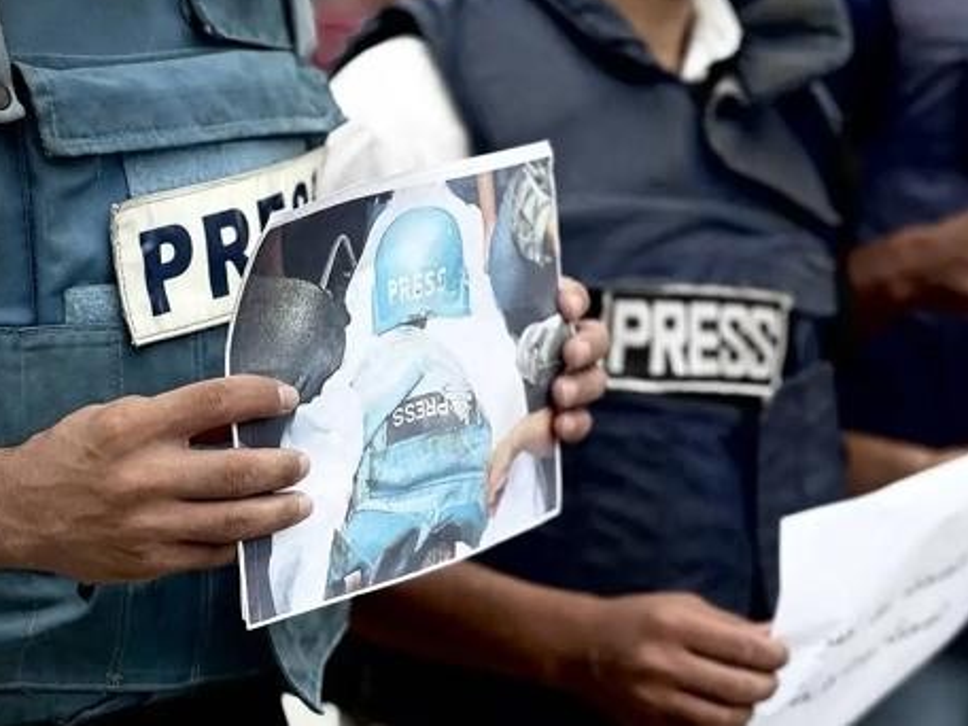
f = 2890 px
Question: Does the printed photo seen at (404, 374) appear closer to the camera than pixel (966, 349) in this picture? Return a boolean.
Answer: true

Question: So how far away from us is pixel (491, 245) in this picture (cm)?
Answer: 170.6 centimetres

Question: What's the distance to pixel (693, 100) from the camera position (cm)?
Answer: 202.5 centimetres

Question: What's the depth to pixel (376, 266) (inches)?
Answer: 63.3 inches

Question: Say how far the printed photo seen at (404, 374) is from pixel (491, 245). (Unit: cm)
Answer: 11.1 centimetres

